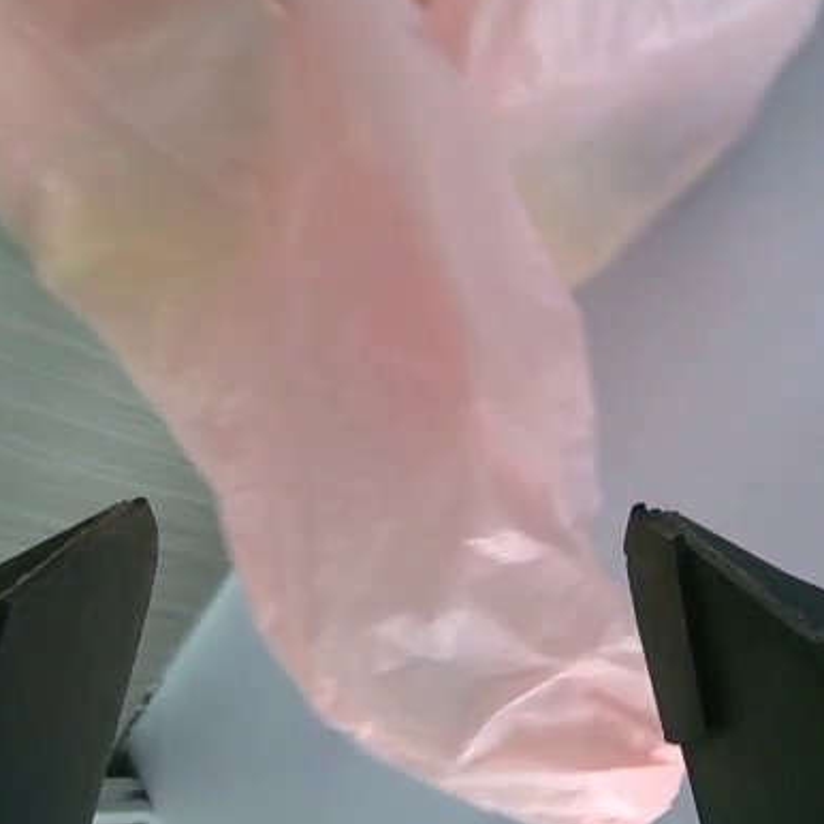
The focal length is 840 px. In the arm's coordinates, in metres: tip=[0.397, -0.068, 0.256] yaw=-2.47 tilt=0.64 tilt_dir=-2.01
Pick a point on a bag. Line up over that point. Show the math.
Bag: pixel (363, 391)
Where the gripper would land: (111, 220)
Offset right in the picture ~ 0.024 m
Offset up in the picture ~ -0.010 m
Picture right, in the arm's axes = (cos(yaw), sin(yaw)) = (cos(-2.47), sin(-2.47)) = (-0.783, -0.622)
Picture up, in the arm's axes = (-sin(yaw), cos(yaw)) = (0.622, -0.783)
Move = offset right * picture right + offset up * picture up = 0.024 * (-0.783, -0.622) + (-0.010) * (0.622, -0.783) = (-0.025, -0.007) m
Goal = tip + move = (0.397, -0.068) + (-0.025, -0.007) = (0.372, -0.075) m
Distance to move = sqrt((-0.025)**2 + (-0.007)**2) = 0.026 m
Lined up before moving (within 0.02 m)? 0.026 >= 0.02, so no
